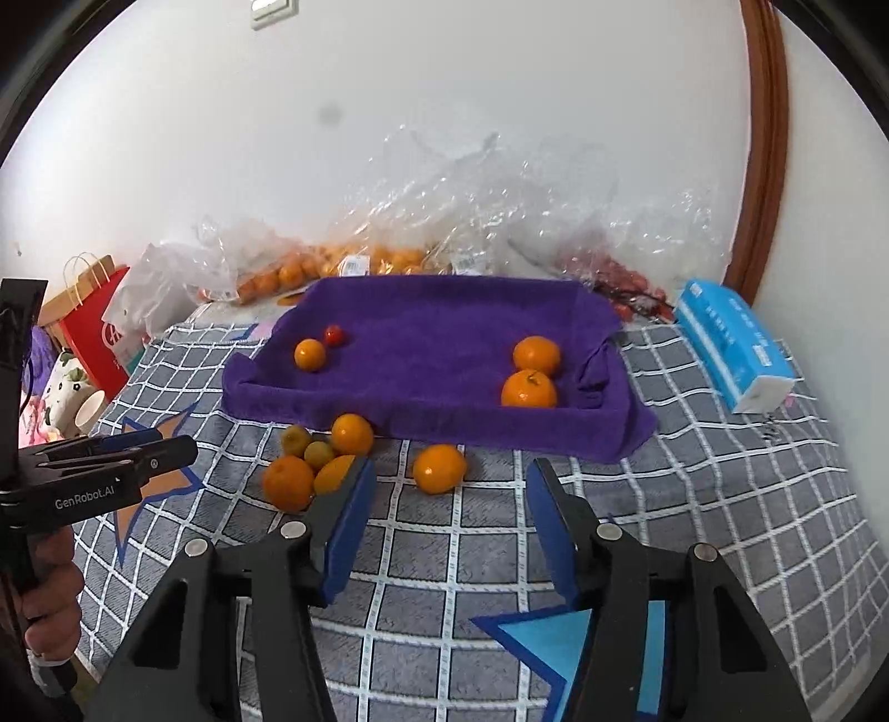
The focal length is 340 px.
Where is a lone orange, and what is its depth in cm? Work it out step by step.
Position in the image: (439, 469)
Edges: (412, 469), (467, 469)
Size in pixels = 467 - 412 = 55 px
True size: about 3.7 cm
Depth = focal length * true size / size in pixels = 340 * 3.7 / 55 = 22.9 cm
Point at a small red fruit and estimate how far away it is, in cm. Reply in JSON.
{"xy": [333, 335], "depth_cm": 34.0}
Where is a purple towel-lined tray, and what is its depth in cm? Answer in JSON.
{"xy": [433, 339], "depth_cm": 35.3}
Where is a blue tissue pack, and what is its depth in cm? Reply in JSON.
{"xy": [733, 344], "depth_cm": 24.4}
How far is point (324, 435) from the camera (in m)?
0.27
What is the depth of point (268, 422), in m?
0.28
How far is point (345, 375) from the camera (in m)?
0.32
